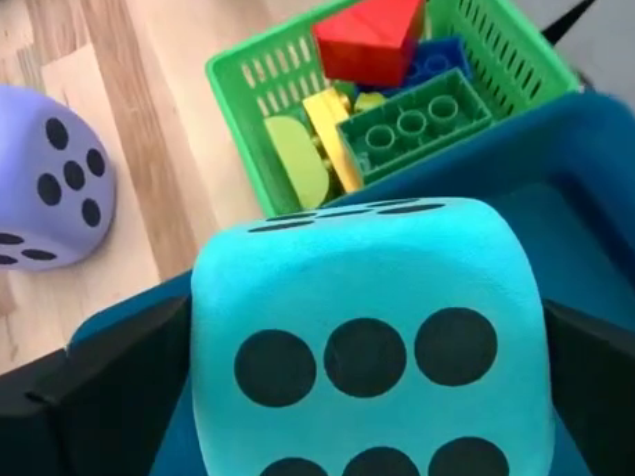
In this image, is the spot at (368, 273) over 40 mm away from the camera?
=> Yes.
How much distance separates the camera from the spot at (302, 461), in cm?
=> 9.1 cm.
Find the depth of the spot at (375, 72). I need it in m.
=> 0.237 m.
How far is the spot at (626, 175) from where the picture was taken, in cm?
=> 18.9 cm.
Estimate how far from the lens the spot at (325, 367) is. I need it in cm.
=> 9.0 cm.
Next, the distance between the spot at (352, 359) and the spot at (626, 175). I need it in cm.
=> 16.8 cm.
